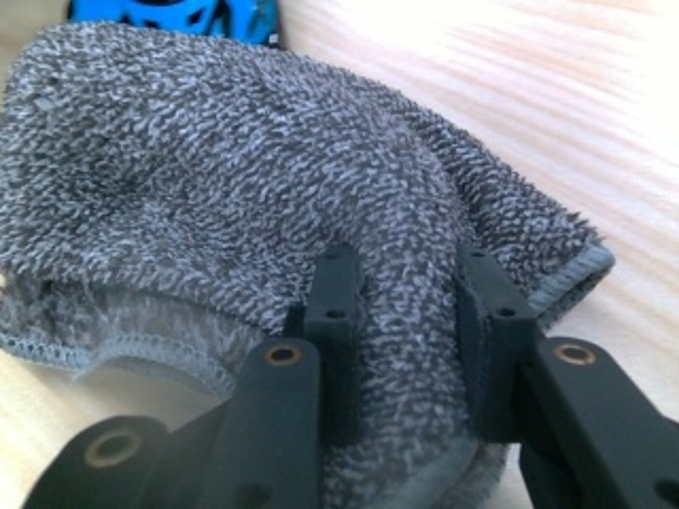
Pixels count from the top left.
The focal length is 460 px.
Pixel x=421, y=478 has a depth from the camera of 7.4 cm.
The distance between the lens and pixel x=26, y=404 is 12.4 cm.
The camera sees pixel x=310, y=90 at a depth of 10.4 cm.
